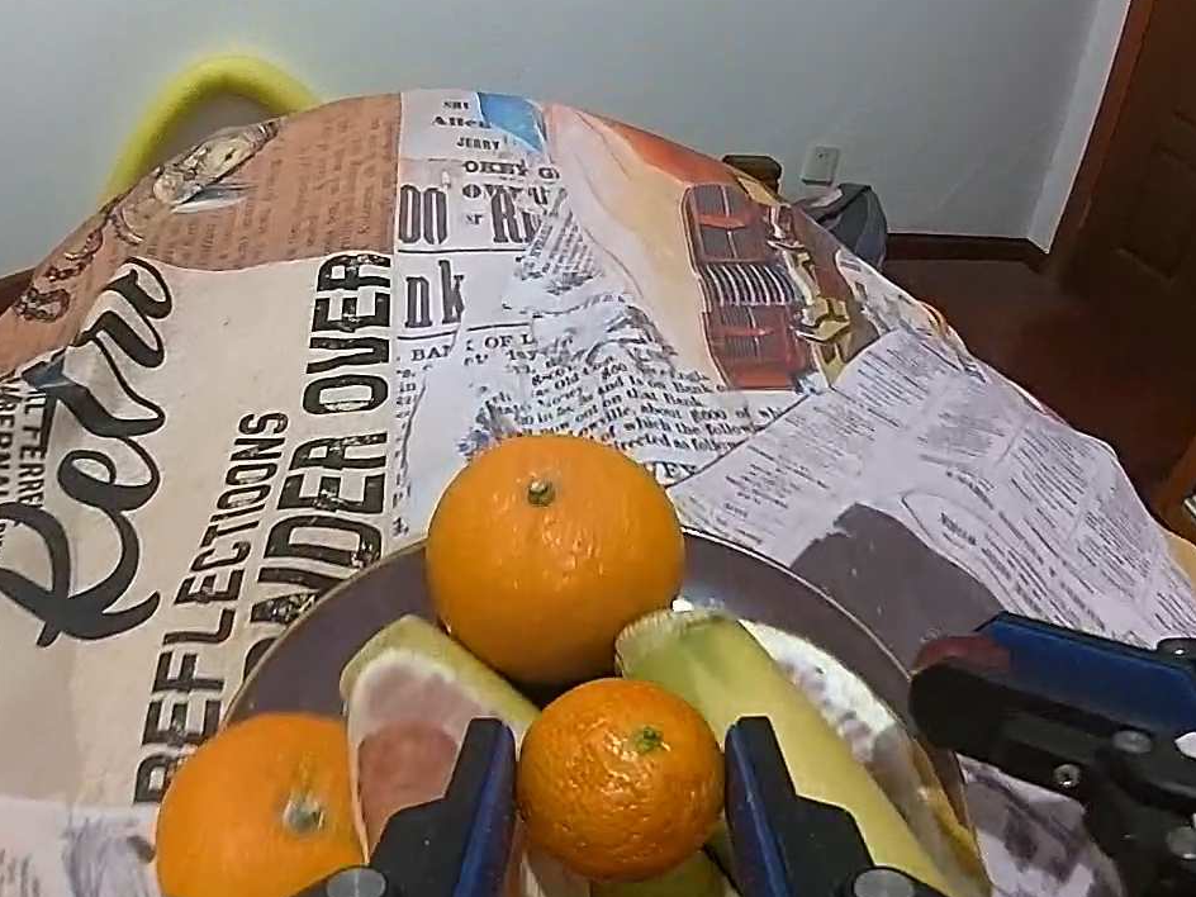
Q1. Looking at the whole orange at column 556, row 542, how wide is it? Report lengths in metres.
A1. 0.058 metres.

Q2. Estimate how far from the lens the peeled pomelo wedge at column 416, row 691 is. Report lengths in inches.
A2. 5.2 inches.

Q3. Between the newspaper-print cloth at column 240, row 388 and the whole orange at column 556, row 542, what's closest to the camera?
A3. The whole orange.

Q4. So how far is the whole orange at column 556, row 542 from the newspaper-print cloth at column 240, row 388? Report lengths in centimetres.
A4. 24.1 centimetres.

